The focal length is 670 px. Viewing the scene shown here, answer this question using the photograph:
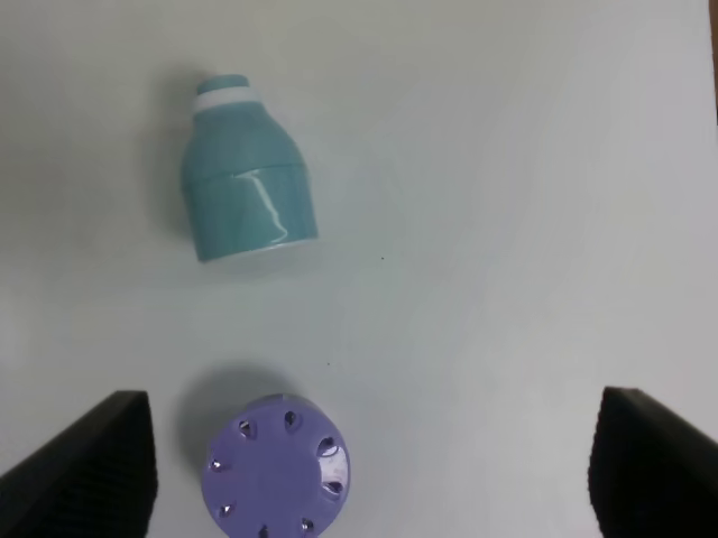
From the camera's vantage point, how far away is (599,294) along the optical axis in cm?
41.6

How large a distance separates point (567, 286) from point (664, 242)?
67mm

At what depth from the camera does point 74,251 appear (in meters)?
0.389

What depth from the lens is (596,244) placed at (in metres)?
0.415

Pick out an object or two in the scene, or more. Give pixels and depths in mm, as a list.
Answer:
- container (277, 472): 348 mm

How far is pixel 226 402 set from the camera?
397mm

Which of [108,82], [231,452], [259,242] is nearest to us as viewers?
[259,242]

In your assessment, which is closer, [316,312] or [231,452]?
[231,452]

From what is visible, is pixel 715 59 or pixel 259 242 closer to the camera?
pixel 259 242

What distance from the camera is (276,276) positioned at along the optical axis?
39.9 centimetres

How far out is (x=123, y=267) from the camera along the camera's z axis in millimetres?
391

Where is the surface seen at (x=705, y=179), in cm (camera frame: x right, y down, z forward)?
(21.5, -5.8, 42.1)

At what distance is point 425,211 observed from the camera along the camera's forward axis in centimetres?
40.6

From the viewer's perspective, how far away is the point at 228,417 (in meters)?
0.397

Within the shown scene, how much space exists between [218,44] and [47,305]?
179 millimetres

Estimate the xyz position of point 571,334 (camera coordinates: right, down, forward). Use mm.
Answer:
(131, 37, 414)

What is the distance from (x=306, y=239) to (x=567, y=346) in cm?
18.5

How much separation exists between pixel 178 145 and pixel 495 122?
0.188 m
